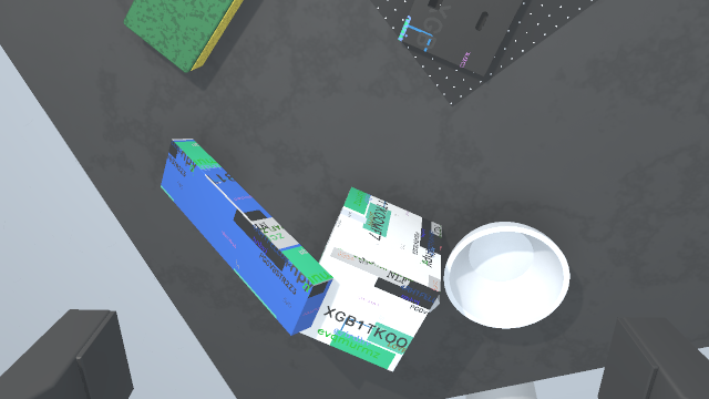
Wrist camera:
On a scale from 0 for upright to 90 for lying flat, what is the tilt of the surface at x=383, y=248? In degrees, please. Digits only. 0
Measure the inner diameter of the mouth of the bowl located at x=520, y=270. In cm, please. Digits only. 9.7
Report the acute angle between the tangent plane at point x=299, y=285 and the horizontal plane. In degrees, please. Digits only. 34
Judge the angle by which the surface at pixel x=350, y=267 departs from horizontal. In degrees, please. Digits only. 0
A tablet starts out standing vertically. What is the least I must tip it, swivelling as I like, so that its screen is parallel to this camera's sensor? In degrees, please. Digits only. 63
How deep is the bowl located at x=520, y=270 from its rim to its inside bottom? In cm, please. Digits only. 4.1
